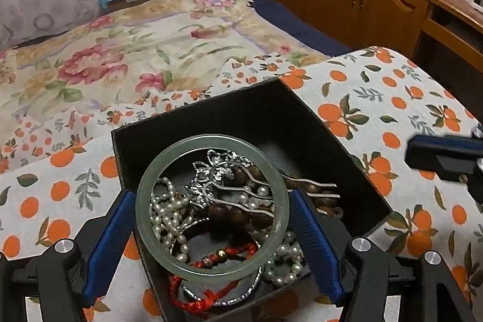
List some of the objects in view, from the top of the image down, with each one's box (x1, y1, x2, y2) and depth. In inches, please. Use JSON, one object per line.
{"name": "pearl necklace", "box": [150, 177, 194, 262], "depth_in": 6.9}
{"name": "pearl necklace", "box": [262, 231, 305, 288], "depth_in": 5.9}

